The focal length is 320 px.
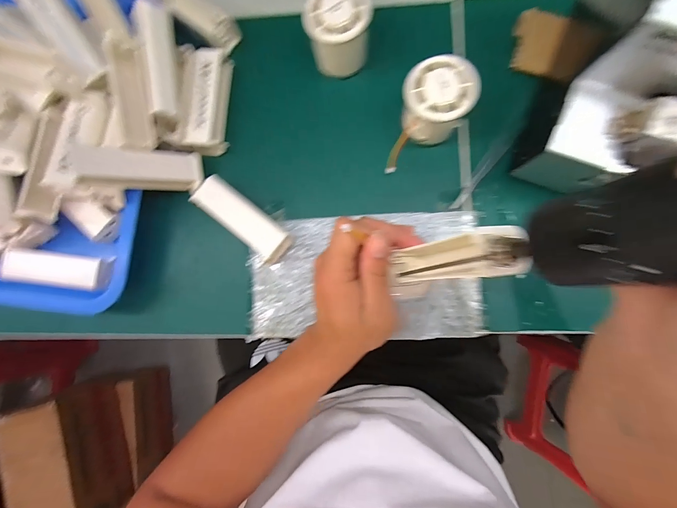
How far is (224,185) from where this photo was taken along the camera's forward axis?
32.0 cm

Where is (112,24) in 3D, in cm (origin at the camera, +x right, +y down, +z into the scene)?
(-22.3, -22.7, 31.3)

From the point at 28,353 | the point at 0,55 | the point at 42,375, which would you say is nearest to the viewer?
the point at 0,55

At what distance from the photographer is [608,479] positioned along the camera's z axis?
0.209m

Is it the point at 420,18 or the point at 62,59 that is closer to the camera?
the point at 62,59

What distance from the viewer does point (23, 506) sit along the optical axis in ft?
2.127

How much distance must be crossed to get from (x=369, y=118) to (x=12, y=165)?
13.51 inches

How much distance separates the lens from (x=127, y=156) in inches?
11.23

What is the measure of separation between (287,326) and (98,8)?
36.3 centimetres

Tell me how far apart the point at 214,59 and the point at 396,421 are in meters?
0.422

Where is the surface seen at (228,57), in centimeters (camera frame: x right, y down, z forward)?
(-11.9, -21.3, 34.4)

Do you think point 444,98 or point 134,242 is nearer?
point 444,98

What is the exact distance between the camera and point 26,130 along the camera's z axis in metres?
0.298

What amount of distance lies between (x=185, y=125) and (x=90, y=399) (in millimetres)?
786

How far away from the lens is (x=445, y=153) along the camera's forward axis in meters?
0.326

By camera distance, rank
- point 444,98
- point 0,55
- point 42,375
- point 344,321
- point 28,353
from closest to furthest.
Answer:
point 344,321, point 444,98, point 0,55, point 28,353, point 42,375

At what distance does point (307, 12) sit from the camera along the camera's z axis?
286mm

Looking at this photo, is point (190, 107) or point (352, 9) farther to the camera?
point (190, 107)

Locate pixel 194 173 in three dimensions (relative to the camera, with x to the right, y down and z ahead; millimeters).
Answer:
(-148, -83, 325)

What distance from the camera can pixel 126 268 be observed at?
31.3cm

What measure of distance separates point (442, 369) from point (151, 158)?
58.6cm

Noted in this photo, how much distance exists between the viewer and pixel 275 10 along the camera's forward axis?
1.172ft

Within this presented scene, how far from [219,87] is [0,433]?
2.789 ft
